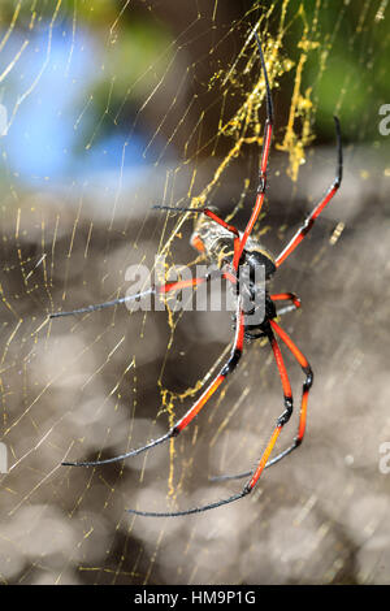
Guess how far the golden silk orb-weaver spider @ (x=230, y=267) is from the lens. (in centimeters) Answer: 15.8 cm
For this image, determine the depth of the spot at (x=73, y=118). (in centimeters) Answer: 15.6 cm
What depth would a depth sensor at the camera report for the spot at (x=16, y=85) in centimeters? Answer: 14.4 cm
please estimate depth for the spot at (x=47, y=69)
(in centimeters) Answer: 14.0 cm
